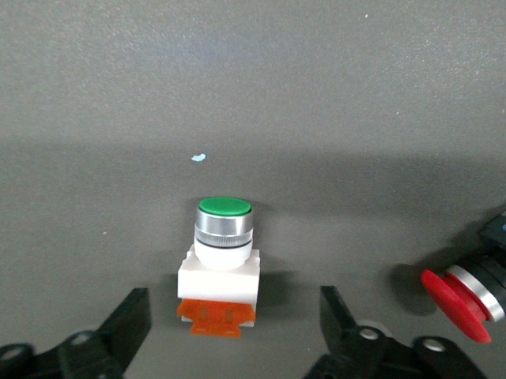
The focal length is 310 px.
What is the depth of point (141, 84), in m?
0.14
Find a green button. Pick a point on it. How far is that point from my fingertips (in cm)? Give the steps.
Where the fingertips would meet: pixel (236, 308), depth ≈ 16.4 cm
Green button: pixel (229, 207), depth ≈ 14.6 cm
Forward = object depth − fingertip depth = 14.6 − 16.4 = -1.8 cm
Right of the fingertips ≈ -0.2 cm
Down from the fingertips ≈ -5.5 cm
Straight-line distance = √(forward² + right² + down²) = √((-1.8)² + (-0.2)² + (-5.5)²) = 5.8 cm
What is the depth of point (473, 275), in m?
0.14
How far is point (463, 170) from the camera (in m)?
0.15
